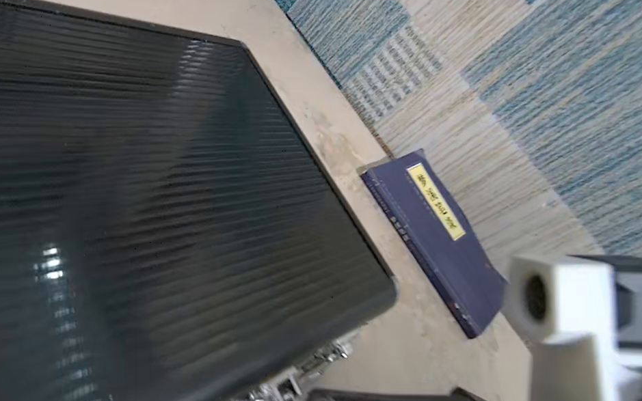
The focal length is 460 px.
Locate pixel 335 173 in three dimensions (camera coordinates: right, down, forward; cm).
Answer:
(0.9, -2.6, 49.8)

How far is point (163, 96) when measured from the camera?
0.251 metres

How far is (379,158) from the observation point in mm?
604

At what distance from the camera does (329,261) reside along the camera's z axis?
279mm

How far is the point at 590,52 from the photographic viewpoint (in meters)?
0.578

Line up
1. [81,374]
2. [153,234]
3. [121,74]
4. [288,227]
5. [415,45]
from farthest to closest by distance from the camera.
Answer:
[415,45], [288,227], [121,74], [153,234], [81,374]

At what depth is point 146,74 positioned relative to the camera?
249 mm

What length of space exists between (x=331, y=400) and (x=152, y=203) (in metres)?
0.122

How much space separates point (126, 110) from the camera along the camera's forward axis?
0.723 ft

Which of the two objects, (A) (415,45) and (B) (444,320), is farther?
(A) (415,45)

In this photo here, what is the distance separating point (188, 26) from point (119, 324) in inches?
14.44

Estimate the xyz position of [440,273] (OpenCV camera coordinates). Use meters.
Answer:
(0.111, 0.071, 0.520)

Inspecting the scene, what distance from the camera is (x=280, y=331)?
8.55 inches

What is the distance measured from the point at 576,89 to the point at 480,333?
0.259 m

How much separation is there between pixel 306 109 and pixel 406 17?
0.196 meters

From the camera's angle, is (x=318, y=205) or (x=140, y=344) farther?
(x=318, y=205)

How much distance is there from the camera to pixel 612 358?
0.212m

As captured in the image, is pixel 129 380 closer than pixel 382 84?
Yes

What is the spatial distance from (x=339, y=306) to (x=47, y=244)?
161mm

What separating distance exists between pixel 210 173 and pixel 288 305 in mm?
77

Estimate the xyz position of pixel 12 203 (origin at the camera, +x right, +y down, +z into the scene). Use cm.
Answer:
(-11.1, 0.0, 14.5)

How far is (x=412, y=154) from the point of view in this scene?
24.56 inches

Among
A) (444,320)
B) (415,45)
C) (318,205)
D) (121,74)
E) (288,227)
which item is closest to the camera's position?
(121,74)
